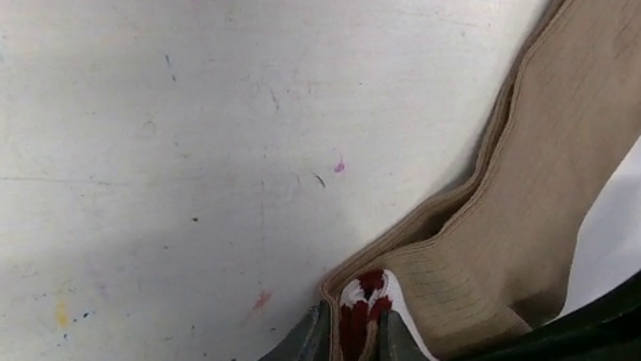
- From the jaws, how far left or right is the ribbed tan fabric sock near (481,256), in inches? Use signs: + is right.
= 1.6
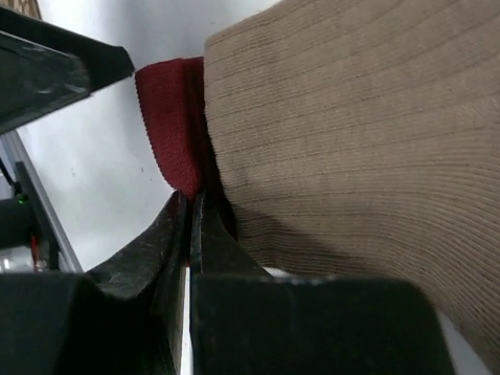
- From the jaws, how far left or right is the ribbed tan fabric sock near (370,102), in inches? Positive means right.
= 1.8
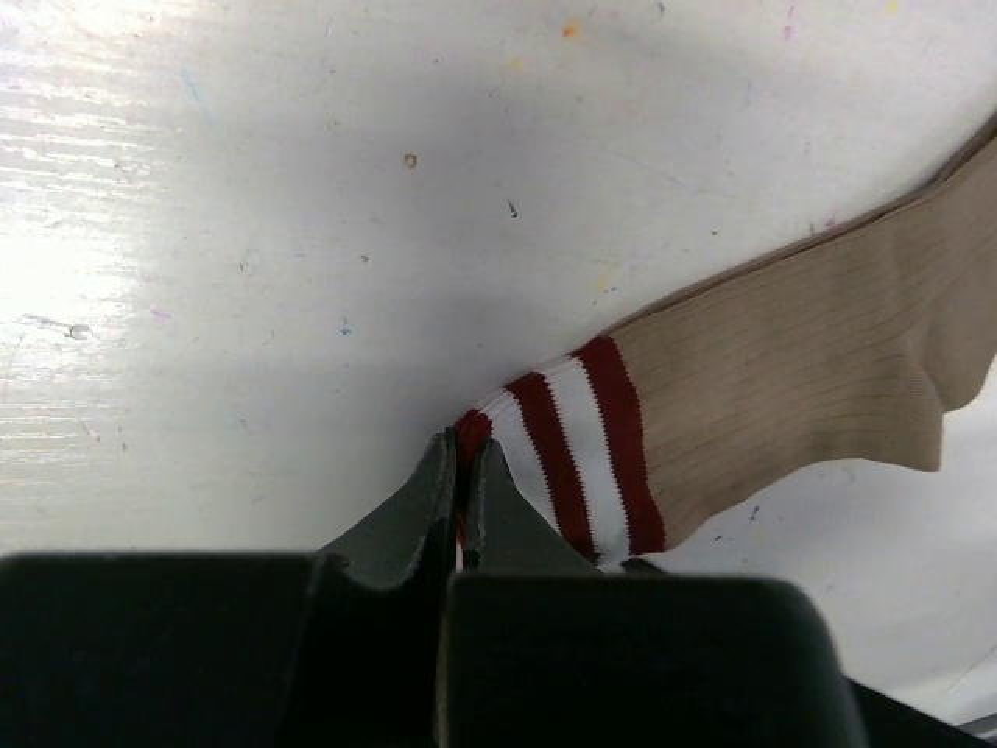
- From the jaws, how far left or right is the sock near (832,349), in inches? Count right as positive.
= 4.4
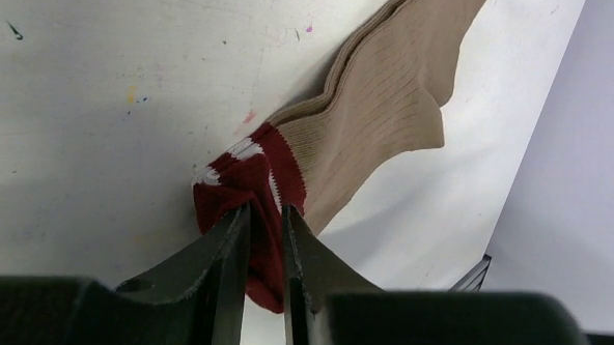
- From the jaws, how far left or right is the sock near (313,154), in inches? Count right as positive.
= 0.8
